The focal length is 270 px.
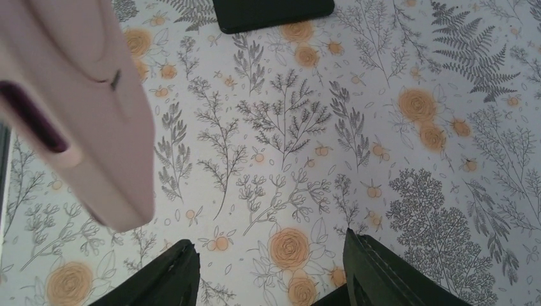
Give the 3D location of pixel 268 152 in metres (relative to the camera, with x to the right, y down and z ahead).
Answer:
(-0.004, -0.004, 0.293)

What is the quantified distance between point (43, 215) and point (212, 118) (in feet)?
0.61

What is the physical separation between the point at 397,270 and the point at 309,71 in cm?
28.6

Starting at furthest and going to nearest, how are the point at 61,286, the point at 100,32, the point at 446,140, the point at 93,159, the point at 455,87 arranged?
the point at 455,87 > the point at 446,140 > the point at 61,286 > the point at 100,32 > the point at 93,159

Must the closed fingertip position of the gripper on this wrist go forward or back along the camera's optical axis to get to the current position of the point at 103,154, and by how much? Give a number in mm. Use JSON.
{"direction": "back", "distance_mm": 18}

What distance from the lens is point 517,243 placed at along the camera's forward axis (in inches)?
11.06

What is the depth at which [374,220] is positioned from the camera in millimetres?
279

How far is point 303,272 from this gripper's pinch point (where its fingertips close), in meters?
0.19

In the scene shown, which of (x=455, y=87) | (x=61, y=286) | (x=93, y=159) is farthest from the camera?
(x=455, y=87)

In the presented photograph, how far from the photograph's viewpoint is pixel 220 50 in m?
0.32

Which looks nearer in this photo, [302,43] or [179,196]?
[179,196]

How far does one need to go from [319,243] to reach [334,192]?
0.05m

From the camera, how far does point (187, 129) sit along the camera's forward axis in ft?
0.96

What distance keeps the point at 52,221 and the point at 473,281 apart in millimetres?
414

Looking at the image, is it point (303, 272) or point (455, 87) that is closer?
point (303, 272)

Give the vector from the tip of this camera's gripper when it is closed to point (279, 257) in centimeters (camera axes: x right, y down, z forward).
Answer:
(0.6, 6.5, 16.9)

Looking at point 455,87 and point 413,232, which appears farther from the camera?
point 455,87

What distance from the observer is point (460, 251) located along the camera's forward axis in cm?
27.5

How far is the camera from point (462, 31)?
1.161 feet

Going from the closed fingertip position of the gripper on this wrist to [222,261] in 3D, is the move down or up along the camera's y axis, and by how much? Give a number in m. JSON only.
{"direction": "down", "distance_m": 0.066}

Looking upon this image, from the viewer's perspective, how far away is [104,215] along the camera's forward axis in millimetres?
85

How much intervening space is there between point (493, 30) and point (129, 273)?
517mm

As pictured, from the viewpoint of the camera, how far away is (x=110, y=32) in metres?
0.10

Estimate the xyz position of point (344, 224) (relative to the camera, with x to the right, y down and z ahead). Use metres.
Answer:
(0.074, 0.069, 0.276)

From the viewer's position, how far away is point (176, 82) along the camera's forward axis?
1.012ft

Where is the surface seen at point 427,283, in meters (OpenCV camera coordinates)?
(0.035, 0.028, 0.060)
